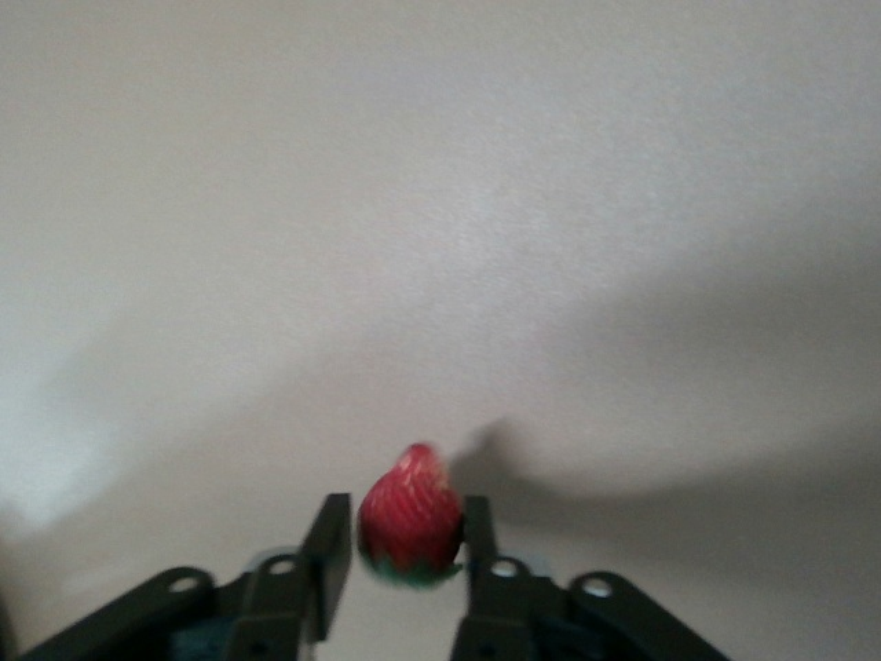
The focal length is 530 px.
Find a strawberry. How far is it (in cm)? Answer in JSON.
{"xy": [410, 510], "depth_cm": 13.7}
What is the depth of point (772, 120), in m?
0.132
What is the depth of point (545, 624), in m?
0.106
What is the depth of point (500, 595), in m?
0.108
